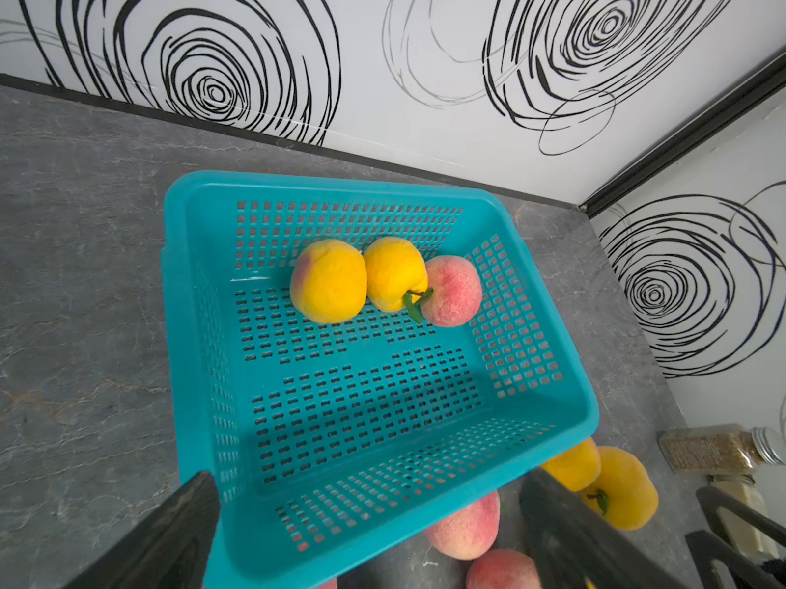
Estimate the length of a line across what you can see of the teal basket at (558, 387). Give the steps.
Actual size ≈ 26.9 cm
Edges: (366, 181), (397, 543)
Size in the image = √((397 − 366)² + (543 − 181)²) = 363 px
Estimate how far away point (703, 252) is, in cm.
58.2
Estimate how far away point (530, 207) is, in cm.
62.3
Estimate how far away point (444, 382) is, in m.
0.382
